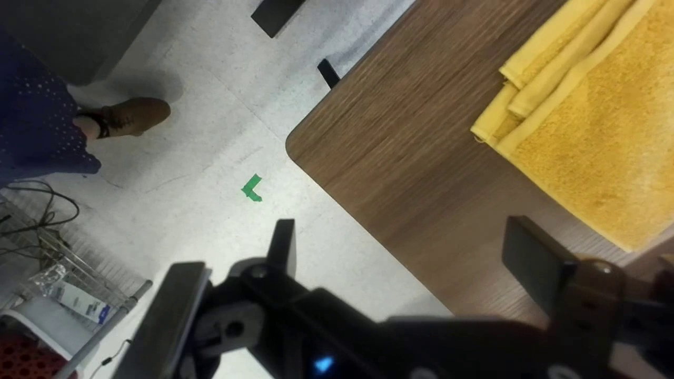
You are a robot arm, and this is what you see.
Question: whats closer to the camera the point at (310, 216) or the point at (479, 148)
Answer: The point at (479, 148), I think.

Question: Which of the point at (293, 74) and the point at (595, 76) is the camera farther from?
Answer: My answer is the point at (293, 74).

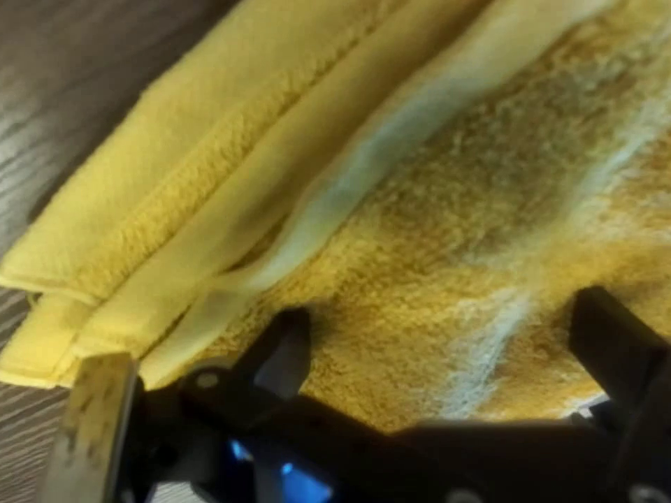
Question: whats closer to the camera the point at (300, 314) or the point at (21, 95)
Answer: The point at (21, 95), I think.

Question: Which of the point at (426, 188) and the point at (669, 476) is the camera farther from?
Answer: My answer is the point at (426, 188).

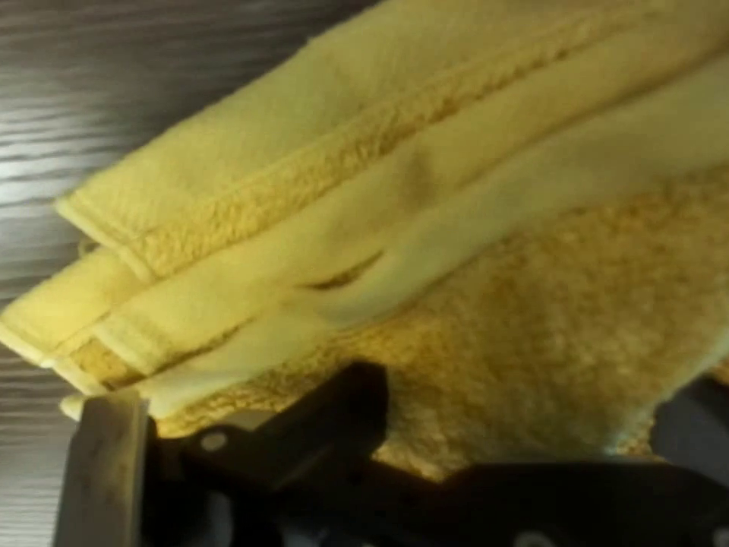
Question: whats closer to the camera the point at (156, 442) or the point at (49, 27)
Answer: The point at (156, 442), I think.

Question: Which of the point at (161, 448) and the point at (37, 108) is the camera farther from?
Answer: My answer is the point at (37, 108).

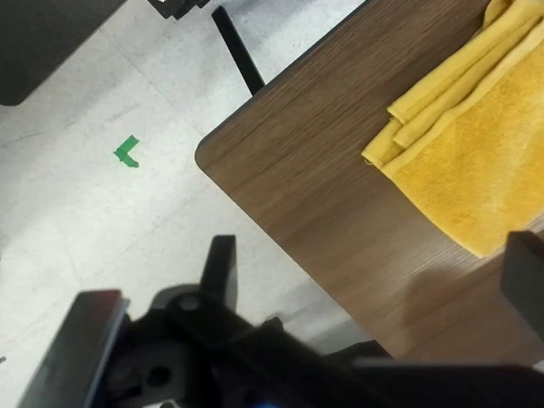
Question: whats closer to the camera the point at (219, 260) or the point at (115, 302)
Answer: The point at (115, 302), I think.

Question: Which of the point at (488, 148) and the point at (200, 240) is the camera farther from?
Answer: My answer is the point at (200, 240).

